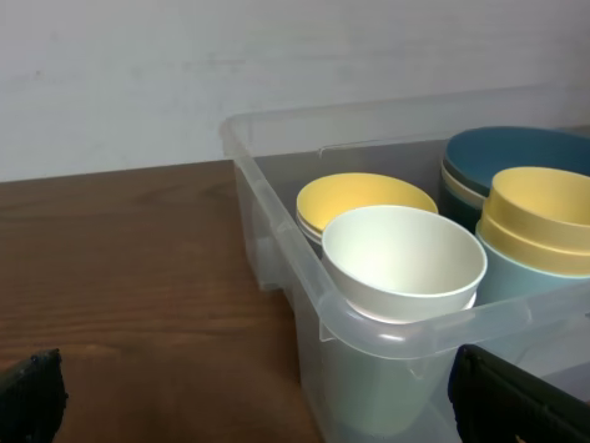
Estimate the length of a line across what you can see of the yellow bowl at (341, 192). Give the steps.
Real size ≈ 11.4 cm
Opposite edges: (297, 207), (417, 188)
Size in the image = √((417 − 297)² + (207 − 188)²) = 121 px
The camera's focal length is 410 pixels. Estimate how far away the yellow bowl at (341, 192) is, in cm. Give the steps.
Depth = focal length × real size ÷ size in the image = 410 × 11.4 ÷ 121 = 38.6 cm
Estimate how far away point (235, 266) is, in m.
0.401
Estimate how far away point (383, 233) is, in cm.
22.6
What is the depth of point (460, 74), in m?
0.612
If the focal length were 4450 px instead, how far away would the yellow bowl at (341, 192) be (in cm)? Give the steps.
Depth = focal length × real size ÷ size in the image = 4450 × 11.4 ÷ 121 = 419.3 cm
